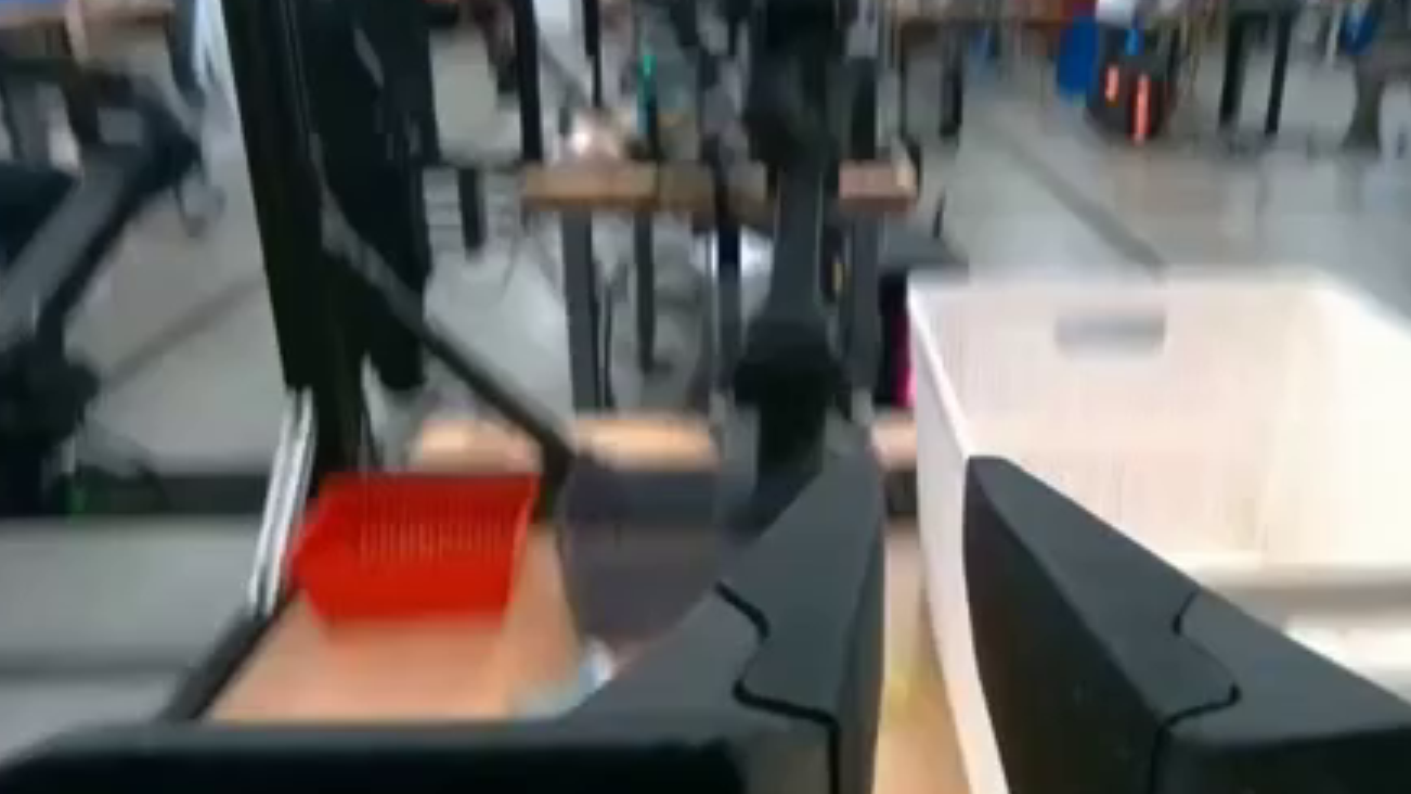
Query: Judging by the image, how wide do you think the basket at 437,561 is (inches)?
Result: Approximately 5.6 inches
